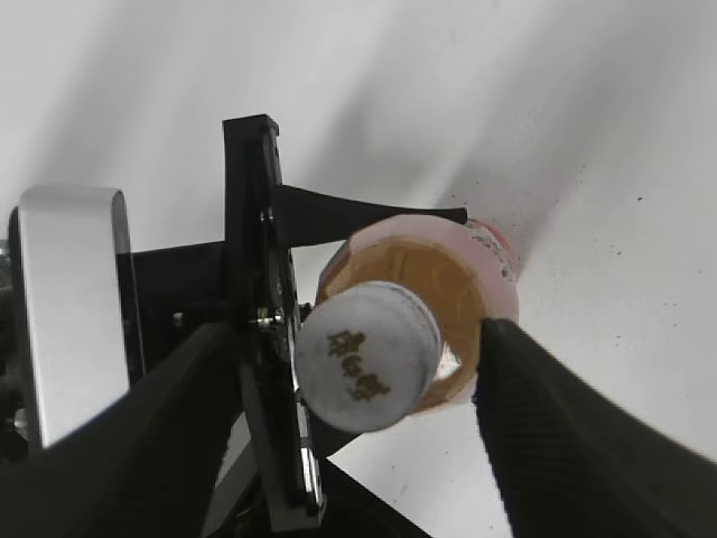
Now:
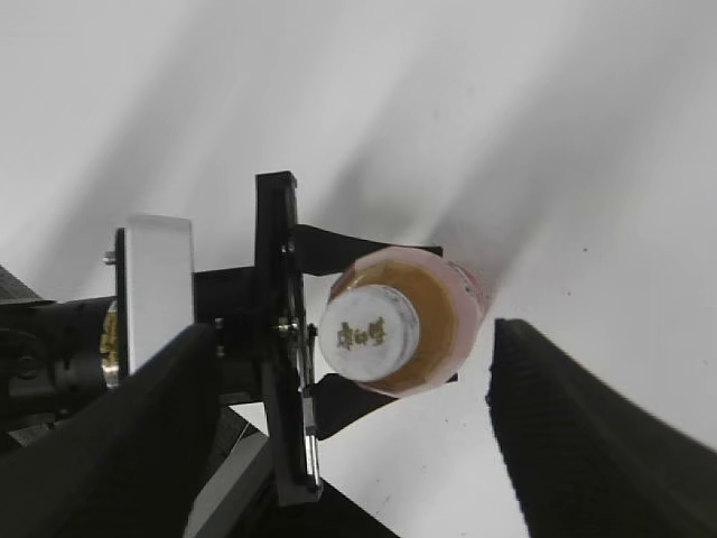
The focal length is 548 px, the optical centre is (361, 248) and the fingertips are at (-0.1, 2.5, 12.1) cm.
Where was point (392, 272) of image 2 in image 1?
[399, 257]
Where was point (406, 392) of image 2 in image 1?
[421, 413]
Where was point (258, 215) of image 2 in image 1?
[227, 175]
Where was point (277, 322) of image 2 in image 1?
[255, 314]
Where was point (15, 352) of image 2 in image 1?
out of view
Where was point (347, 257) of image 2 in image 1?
[346, 224]
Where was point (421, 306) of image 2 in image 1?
[438, 308]
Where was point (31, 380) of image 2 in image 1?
out of view
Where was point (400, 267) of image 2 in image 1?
[410, 247]
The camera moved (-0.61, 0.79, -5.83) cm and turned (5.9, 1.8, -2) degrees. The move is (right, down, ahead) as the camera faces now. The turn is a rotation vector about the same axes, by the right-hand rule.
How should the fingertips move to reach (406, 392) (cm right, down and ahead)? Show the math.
Same point in image 1: (421, 413)
Lens distortion: small
Without the rotation = (421, 413) rotated by (-5.9, -1.8, 2) degrees = (399, 478)
Parallax in y = 478 - 392 = 86 px
Pixels from centre = 478 - 248 = 230 px
Depth = (focal length × move down - pixels from centre × move ahead) / parallax = (548 × 0.79 - 230 × (-5.83)) / 86 = (432.92 - (-1340.9)) / 86 = 1773.82 / 86 = 20.6 cm
Right of the camera = (x - centre x) × depth / focal length = (406 - 361) × 20.6 / 548 = 1.7 cm
Down from the camera = (y - centre y) × depth / focal length = (392 - 248) × 20.6 / 548 = 5.4 cm
From the fingertips = (right, down, depth) - fingertips = (1.7, 5.4, 20.6) - (-0.1, 2.5, 12.1) = (1.8, 2.9, 8.5) cm
Between the fingers? no
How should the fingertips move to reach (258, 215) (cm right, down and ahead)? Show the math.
Same point in image 1: (227, 175)
Lens distortion: small
Without the rotation = (227, 175) rotated by (-5.9, -1.8, 2) degrees = (212, 227)
Parallax in x = 212 - 258 = -46 px
Pixels from centre = 212 - 361 = -149 px
Depth = (focal length × move right - pixels from centre × move ahead) / parallax = (548 × (-0.61) - (-149) × (-5.83)) / (-46) = (-334.28 - 868.67) / (-46) = -1202.95 / (-46) = 26.2 cm
Right of the camera = (x - centre x) × depth / focal length = (258 - 361) × 26.2 / 548 = -4.9 cm
Down from the camera = (y - centre y) × depth / focal length = (215 - 248) × 26.2 / 548 = -1.6 cm
From the fingertips = (right, down, depth) - fingertips = (-4.9, -1.6, 26.2) - (-0.1, 2.5, 12.1) = (-4.8, -4.1, 14.1) cm
Between the fingers? no
